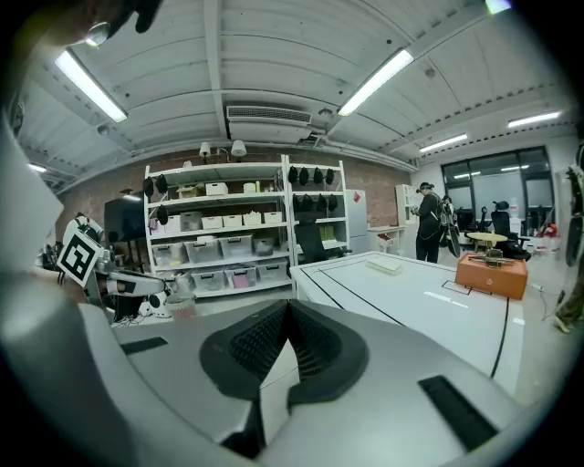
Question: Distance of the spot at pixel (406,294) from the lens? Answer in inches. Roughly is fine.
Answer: 13 inches

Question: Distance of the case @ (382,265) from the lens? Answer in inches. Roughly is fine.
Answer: 20 inches

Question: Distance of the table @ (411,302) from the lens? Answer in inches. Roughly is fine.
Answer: 11 inches

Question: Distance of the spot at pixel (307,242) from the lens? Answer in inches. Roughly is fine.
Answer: 61 inches

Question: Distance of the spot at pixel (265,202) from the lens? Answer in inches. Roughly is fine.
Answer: 96 inches

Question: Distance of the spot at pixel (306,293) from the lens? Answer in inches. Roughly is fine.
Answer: 18 inches

